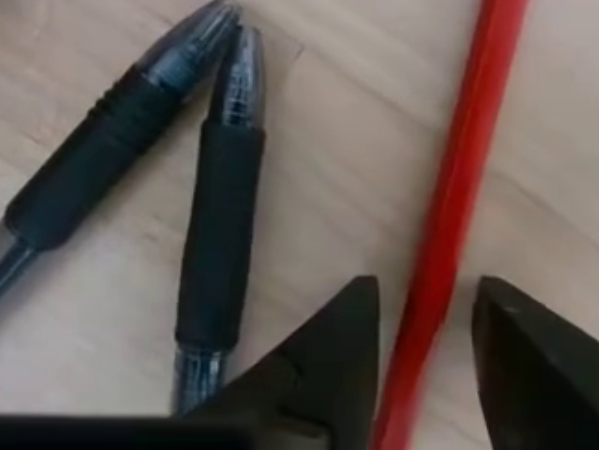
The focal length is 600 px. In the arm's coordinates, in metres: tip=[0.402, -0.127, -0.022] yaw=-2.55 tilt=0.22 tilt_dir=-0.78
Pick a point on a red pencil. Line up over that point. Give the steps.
Red pencil: at (465, 172)
Spot straight below the gripper: (429, 302)
Gap right in the image ≈ 0.004 m
Gap up in the image ≈ 0.026 m
Image right, in the arm's axes = (cos(yaw), sin(yaw)) = (cos(-2.55), sin(-2.55)) = (-0.830, -0.558)
Image up, in the arm's axes = (-sin(yaw), cos(yaw)) = (0.558, -0.830)
Move = gap right * image right + gap up * image up = 0.004 * (-0.830, -0.558) + 0.026 * (0.558, -0.830) = (0.011, -0.024) m
Target = tip + move = (0.402, -0.127) + (0.011, -0.024) = (0.413, -0.151) m
Distance to move = sqrt(0.011^2 + (-0.024)^2) = 0.026 m
Lined up before moving (within 0.02 m)? 0.026 >= 0.02, so no
